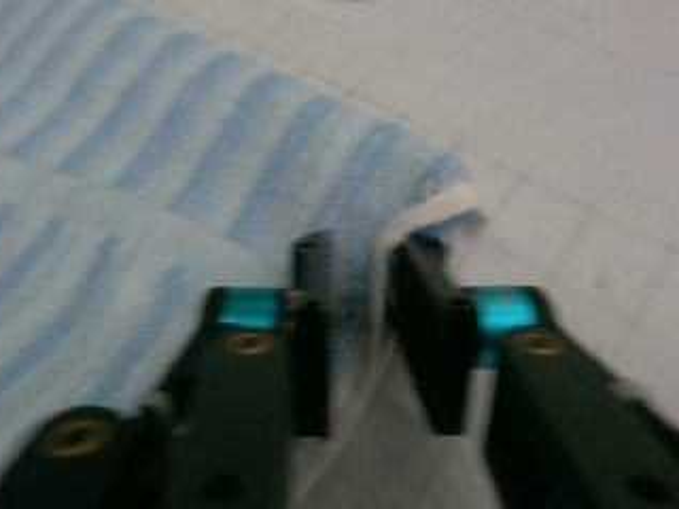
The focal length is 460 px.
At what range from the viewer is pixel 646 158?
130 millimetres

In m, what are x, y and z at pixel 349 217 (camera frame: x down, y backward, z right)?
(-0.008, -0.101, 0.002)

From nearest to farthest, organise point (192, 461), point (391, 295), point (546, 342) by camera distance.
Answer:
point (192, 461) < point (546, 342) < point (391, 295)

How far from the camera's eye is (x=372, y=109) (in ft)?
0.470

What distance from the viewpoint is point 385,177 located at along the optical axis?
10.5 cm

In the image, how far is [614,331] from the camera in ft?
0.352

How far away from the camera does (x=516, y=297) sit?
0.077m

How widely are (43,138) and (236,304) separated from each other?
10.9 cm

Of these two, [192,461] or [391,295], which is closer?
[192,461]

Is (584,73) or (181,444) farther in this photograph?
(584,73)

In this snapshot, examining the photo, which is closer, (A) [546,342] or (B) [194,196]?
(A) [546,342]

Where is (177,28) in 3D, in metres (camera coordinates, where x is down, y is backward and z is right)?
(-0.084, -0.166, -0.060)

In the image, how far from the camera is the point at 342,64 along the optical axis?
0.154m

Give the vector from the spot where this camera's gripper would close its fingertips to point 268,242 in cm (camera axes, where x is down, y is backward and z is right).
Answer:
(-0.9, 1.0, -1.9)

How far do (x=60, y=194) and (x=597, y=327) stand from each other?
0.139m

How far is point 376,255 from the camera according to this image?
3.84 inches

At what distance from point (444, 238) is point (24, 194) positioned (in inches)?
4.43

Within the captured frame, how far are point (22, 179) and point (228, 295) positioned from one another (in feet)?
0.299

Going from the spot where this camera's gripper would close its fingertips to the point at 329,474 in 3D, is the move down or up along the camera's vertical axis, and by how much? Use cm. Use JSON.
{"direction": "down", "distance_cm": 3.9}

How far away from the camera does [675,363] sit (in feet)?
0.340

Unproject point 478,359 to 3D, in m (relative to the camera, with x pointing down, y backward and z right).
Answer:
(0.017, -0.074, 0.022)

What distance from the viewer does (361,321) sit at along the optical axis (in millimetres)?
93

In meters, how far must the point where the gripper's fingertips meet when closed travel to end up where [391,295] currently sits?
0.020

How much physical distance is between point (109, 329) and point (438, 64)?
0.411ft

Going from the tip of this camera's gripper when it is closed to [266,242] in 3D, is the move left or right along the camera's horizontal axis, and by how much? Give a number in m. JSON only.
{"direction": "left", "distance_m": 0.019}

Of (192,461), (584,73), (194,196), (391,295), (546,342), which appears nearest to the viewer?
(192,461)

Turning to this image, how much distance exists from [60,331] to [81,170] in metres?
0.052
